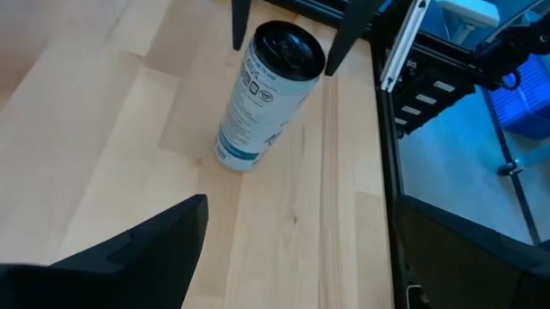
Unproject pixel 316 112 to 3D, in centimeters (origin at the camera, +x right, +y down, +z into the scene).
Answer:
(5.8, -5.8, 40.3)

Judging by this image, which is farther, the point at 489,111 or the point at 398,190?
the point at 489,111

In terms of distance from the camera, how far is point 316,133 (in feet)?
1.263

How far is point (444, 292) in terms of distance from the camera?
0.080 meters

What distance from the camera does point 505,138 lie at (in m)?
2.011

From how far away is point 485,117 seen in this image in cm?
208.6

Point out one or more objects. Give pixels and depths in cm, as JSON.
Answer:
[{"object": "can", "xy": [269, 94], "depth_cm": 21.0}]

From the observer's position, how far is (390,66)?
469 millimetres

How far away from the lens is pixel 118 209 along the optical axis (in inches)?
10.42

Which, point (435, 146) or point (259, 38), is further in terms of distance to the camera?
point (435, 146)

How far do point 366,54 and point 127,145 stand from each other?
15.96 inches

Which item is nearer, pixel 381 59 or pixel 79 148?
pixel 79 148

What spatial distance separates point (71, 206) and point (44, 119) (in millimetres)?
94

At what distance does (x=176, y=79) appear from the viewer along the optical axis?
1.139 feet

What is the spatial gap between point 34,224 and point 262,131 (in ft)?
0.672

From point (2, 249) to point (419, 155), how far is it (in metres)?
1.788

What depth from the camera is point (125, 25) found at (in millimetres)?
357

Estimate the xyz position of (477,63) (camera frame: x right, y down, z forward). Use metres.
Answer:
(0.398, -0.179, 0.571)
